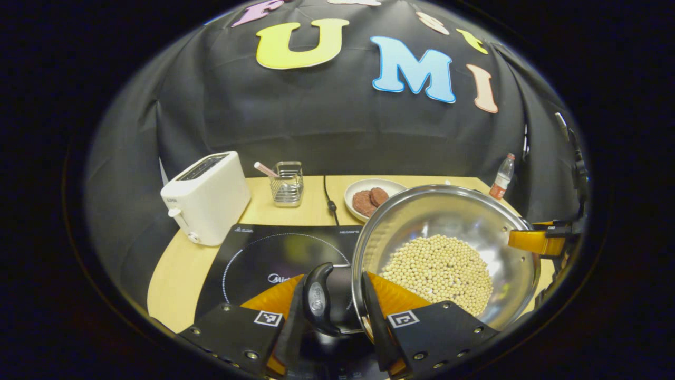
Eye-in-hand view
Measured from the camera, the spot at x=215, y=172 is 300 mm away.
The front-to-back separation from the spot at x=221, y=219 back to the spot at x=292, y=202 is 152 mm.
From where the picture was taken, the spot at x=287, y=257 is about 262 mm away.
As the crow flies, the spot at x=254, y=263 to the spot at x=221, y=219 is 161 mm.
